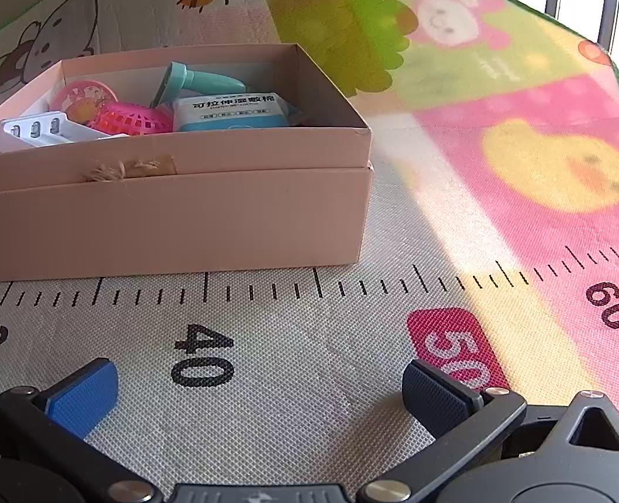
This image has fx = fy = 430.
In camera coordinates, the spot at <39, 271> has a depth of 178 mm.
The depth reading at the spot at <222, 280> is 193 mm.
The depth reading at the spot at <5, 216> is 157 mm.
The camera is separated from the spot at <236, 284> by 192 mm.
